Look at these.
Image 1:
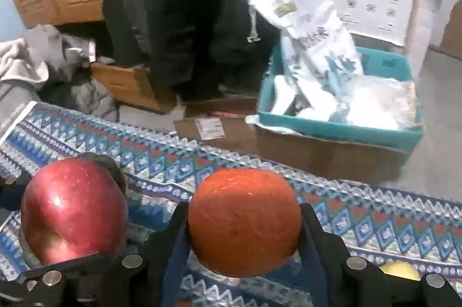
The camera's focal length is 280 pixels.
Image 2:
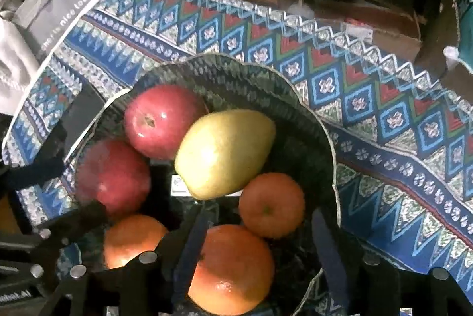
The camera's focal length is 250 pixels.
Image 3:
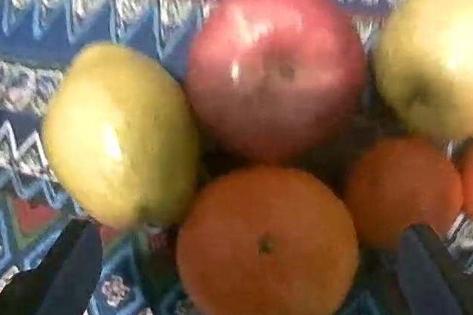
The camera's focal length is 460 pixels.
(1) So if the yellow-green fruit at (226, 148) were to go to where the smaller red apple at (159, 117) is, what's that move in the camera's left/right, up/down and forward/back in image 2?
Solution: Left by 56 mm / up by 24 mm / forward by 21 mm
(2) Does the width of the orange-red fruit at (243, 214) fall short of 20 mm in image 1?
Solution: Nope
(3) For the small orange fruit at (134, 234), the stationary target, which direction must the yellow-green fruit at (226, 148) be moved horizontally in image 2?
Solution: Left
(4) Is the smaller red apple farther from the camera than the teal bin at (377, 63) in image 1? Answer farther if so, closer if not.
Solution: Closer
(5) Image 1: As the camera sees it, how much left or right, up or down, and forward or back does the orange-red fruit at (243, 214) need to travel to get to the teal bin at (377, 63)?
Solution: Right by 347 mm / up by 226 mm / forward by 543 mm
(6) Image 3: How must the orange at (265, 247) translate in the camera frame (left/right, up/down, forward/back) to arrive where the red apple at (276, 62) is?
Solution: Right by 5 mm / up by 61 mm / forward by 19 mm
